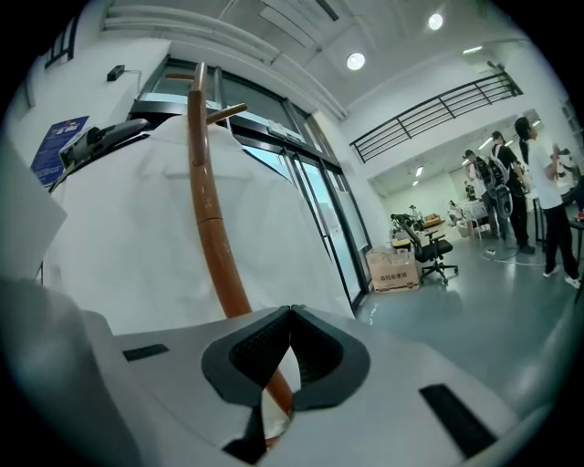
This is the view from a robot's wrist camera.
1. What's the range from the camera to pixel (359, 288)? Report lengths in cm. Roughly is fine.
207 cm
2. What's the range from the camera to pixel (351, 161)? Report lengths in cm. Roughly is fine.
302 cm
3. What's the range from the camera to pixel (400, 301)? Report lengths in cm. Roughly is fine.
149 cm
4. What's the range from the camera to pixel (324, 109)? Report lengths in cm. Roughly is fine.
314 cm
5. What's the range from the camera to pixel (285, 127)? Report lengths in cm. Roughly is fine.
229 cm
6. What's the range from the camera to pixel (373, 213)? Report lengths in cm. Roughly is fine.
287 cm
